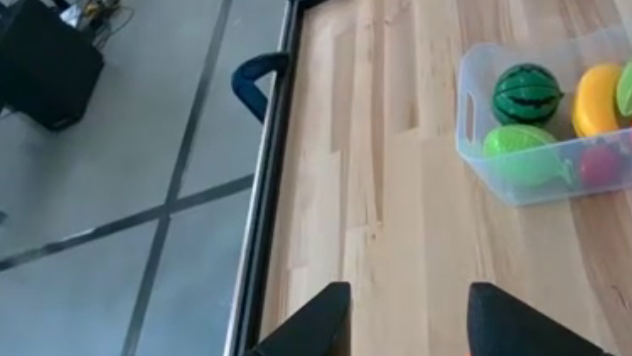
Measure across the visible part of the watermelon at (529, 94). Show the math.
Actual size ≈ 5.8 cm
Opposite edges: (494, 94), (562, 94)
Apparent size = 562 − 494 = 68 px
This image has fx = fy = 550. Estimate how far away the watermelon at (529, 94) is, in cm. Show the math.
Distance from the camera = focal length × actual size ÷ apparent size = 550 × 5.8 ÷ 68 = 46.9 cm
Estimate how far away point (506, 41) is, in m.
0.604
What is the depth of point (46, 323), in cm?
232.2
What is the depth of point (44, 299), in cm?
242.5
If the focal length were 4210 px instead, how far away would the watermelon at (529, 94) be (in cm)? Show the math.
Distance from the camera = focal length × actual size ÷ apparent size = 4210 × 5.8 ÷ 68 = 359.1 cm
